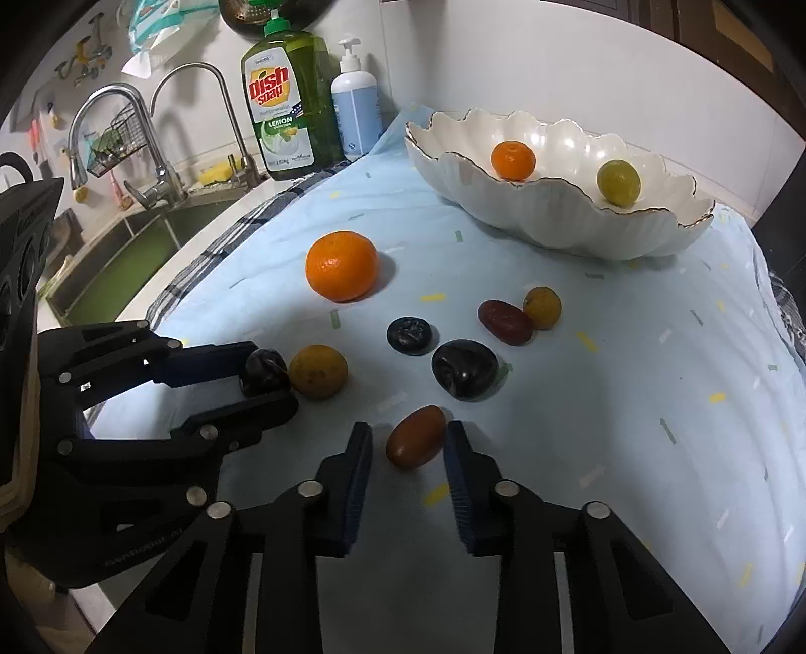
Should someone behind the camera, looking the same way, grab the white scalloped bowl near 558,210 with their left or right hand if they want to reach across their body?

left

Which of the two gets the larger horizontal pixel coordinate, the green fruit near 619,182 or the reddish-brown oval fruit near 415,441?

the green fruit

In a horizontally flipped copy of this image, which side of the green fruit near 619,182 would the reddish-brown oval fruit near 415,441 be on, left or right?

right

A robot reported the green fruit near 619,182 as the more distant object compared with the reddish-brown oval fruit near 415,441. Was that report accurate?

yes

In a selfie-style mirrored version of this photo, is the white scalloped bowl near 558,210 on the right side?

no

